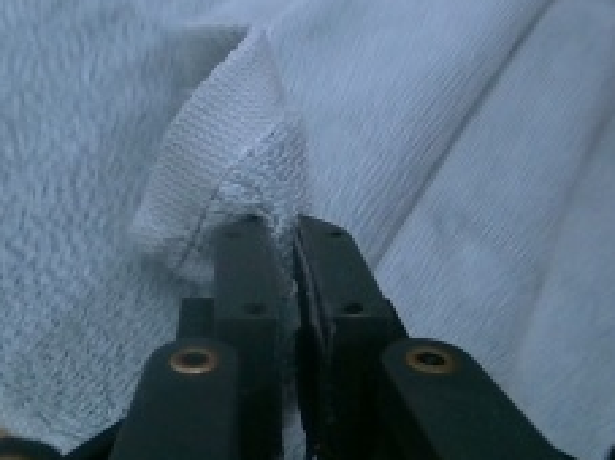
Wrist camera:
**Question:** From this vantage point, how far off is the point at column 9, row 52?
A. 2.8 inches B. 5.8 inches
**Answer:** B

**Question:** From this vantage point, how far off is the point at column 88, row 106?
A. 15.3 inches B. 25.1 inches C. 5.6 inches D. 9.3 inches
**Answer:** C

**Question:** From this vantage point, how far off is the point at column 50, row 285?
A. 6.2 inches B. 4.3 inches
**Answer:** B

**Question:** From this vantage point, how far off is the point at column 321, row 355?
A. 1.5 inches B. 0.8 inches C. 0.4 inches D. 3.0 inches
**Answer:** D

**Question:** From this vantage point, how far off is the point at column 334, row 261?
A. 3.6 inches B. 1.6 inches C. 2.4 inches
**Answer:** A

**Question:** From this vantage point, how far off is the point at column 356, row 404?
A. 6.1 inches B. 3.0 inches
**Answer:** B

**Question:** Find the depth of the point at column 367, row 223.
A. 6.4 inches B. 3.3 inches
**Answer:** A

